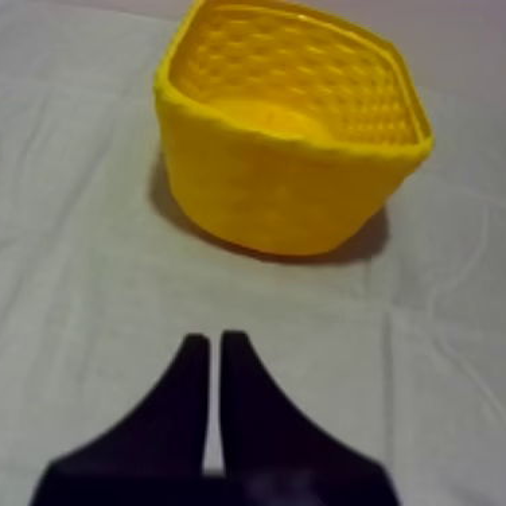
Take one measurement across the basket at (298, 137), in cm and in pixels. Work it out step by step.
Actual size ≈ 15.8 cm
Opposite edges: (155, 87), (409, 171)
Size in the image = √((409 − 155)² + (171 − 87)²) = 268 px
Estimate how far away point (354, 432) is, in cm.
28.4
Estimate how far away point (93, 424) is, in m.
0.258
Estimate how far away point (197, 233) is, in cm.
36.4
